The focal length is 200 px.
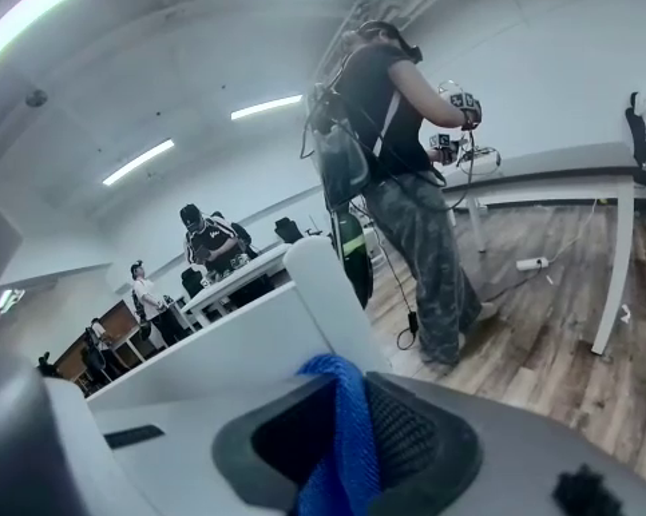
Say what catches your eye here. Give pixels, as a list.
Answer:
- cloth (340, 464)

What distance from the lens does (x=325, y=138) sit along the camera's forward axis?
539mm

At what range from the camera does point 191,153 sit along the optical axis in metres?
3.61

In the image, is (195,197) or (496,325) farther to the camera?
(195,197)

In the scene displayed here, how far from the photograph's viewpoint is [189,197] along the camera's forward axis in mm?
3700

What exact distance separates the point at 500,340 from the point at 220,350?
3.840ft

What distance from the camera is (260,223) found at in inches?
170.23

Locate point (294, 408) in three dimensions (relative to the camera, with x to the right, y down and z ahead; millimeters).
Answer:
(-13, 59, 68)

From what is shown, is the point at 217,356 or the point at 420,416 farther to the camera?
the point at 217,356

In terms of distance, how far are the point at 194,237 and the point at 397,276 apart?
193.0 centimetres

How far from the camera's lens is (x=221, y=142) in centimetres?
380.9

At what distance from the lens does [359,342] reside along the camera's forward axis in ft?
0.35

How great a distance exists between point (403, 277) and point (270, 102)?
334.1 cm

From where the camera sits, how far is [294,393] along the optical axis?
0.250ft

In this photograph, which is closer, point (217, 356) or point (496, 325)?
point (217, 356)

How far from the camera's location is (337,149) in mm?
533

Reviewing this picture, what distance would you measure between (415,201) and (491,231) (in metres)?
1.89

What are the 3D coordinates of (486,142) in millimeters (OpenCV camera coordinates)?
(2008, -1547, 1882)
